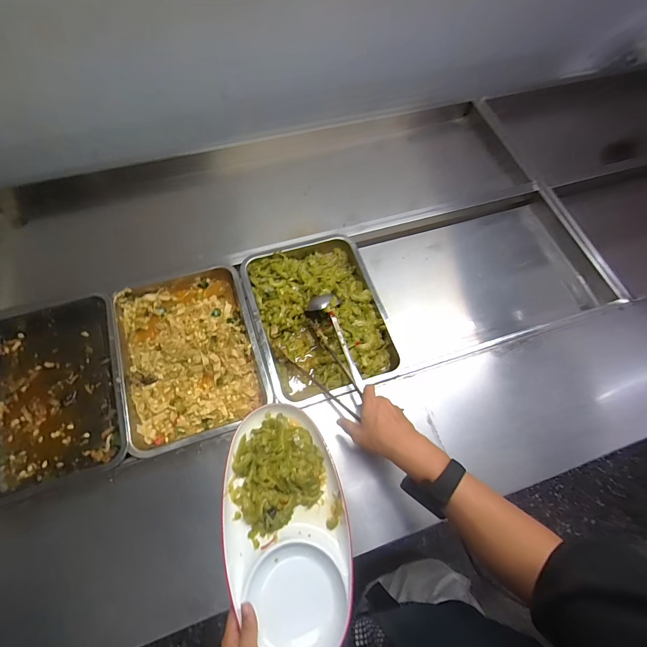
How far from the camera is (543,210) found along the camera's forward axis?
93.2 centimetres

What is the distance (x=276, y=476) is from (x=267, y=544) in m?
0.094

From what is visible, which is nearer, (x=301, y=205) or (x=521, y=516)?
(x=521, y=516)

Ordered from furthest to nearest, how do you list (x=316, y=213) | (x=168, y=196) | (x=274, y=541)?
1. (x=168, y=196)
2. (x=316, y=213)
3. (x=274, y=541)

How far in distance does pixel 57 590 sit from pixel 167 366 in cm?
37.5

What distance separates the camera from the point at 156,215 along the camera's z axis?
1.045 meters

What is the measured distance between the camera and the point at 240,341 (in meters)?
0.679

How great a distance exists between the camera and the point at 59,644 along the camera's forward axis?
1.620 feet

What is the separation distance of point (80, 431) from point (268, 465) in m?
0.380

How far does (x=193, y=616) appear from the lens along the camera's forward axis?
1.663 feet

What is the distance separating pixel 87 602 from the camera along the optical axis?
1.707 feet

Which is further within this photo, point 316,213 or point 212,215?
point 212,215

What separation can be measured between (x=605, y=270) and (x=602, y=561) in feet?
4.089

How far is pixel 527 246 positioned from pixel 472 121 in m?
0.419

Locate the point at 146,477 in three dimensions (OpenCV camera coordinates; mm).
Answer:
(-301, 262, 581)

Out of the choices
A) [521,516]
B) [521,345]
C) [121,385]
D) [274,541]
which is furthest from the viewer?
[521,345]

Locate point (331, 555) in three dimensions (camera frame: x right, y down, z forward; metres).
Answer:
(0.011, 0.329, 0.480)

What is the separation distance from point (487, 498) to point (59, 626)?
64.5 centimetres

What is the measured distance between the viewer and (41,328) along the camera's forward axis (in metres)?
0.714

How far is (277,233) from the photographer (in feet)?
3.271

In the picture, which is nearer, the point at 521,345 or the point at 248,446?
the point at 248,446

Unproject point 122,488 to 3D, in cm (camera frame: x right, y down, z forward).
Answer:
(-34.1, 28.0, 57.6)

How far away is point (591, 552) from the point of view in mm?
1348
